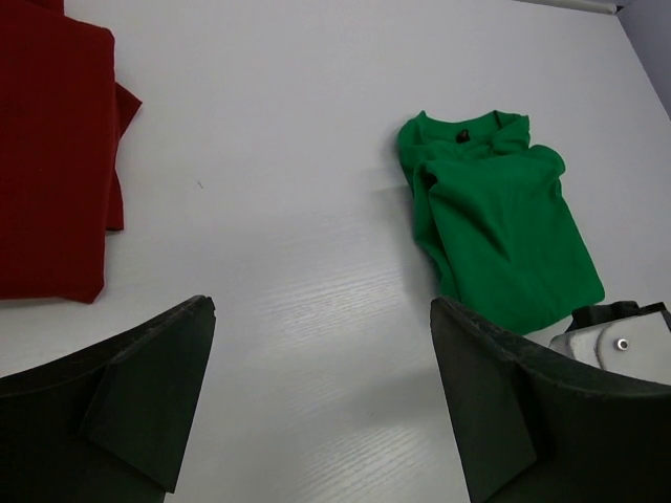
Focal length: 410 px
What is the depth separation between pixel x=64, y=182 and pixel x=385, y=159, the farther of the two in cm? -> 17.0 cm
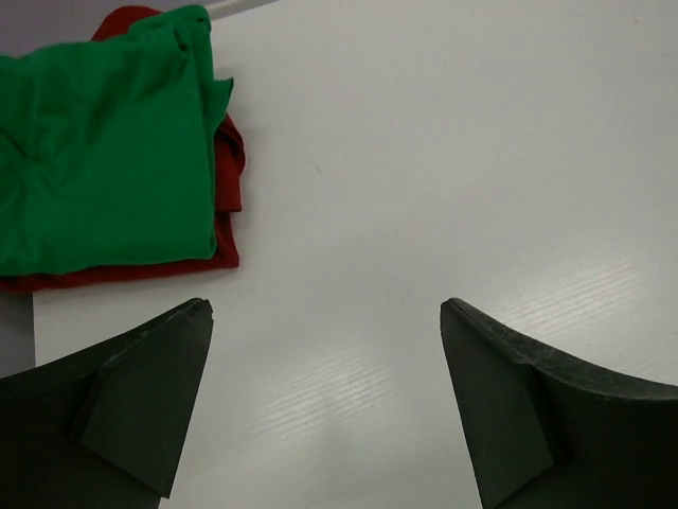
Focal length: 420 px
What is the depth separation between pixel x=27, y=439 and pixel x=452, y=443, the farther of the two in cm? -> 22.9 cm
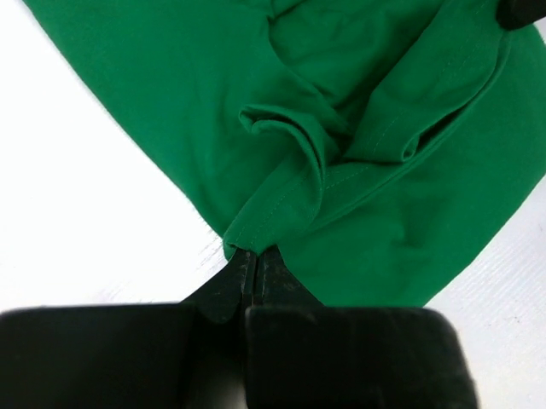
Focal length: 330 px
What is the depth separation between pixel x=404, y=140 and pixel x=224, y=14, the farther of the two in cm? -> 2.6 cm
